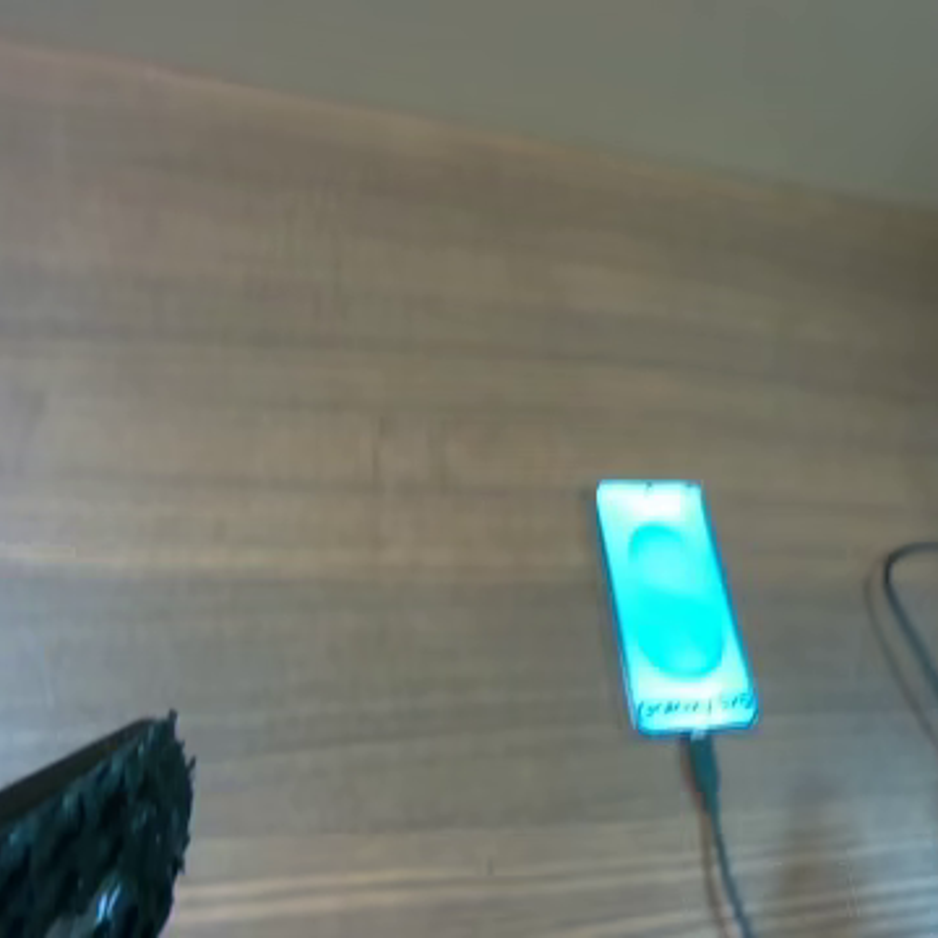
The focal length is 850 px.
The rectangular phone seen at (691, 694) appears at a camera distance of 438 mm.
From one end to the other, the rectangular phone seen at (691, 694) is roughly 143 mm.
